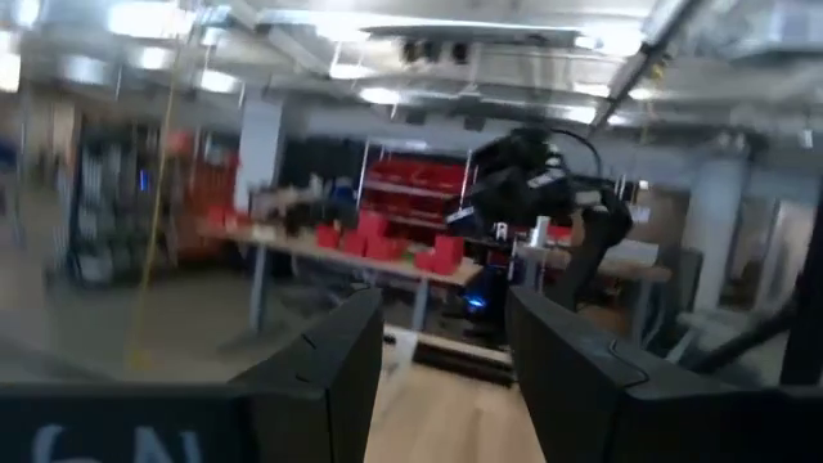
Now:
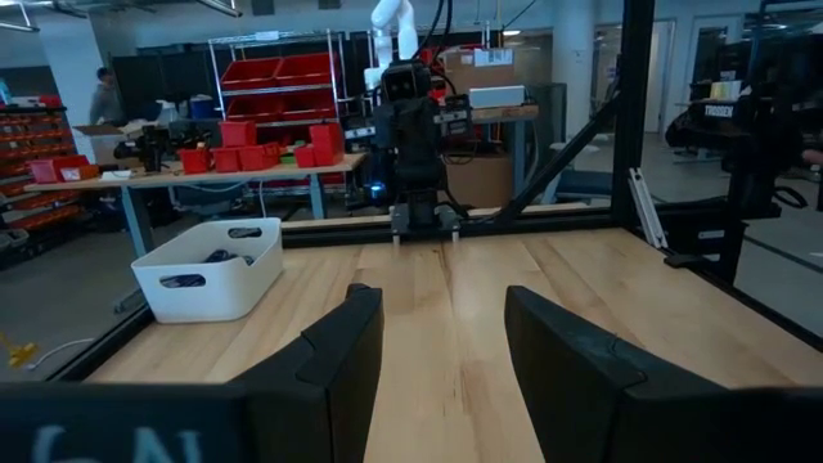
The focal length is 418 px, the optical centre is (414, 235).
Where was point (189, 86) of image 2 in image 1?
[338, 171]
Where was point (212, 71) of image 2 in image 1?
[361, 164]
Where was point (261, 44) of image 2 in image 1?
[409, 151]
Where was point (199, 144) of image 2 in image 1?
[336, 223]
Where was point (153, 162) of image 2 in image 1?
[294, 230]
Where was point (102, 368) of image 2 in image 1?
hidden
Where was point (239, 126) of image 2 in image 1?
[375, 218]
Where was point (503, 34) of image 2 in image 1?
[638, 187]
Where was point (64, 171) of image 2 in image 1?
[227, 219]
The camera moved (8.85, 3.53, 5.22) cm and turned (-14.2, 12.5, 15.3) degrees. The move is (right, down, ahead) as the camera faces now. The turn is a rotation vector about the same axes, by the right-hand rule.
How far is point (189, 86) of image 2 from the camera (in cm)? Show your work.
In image 1: (338, 171)
Lens distortion: small
Corrected for the turn = (338, 171) rotated by (14.2, -12.5, -15.3) degrees = (198, 90)
Parallax in x = 198 - 189 = 9 px, too small to triangulate
Depth: about 430.5 cm
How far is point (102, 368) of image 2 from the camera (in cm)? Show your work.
In image 1: hidden, so can't triangulate
Depth: about 44.7 cm
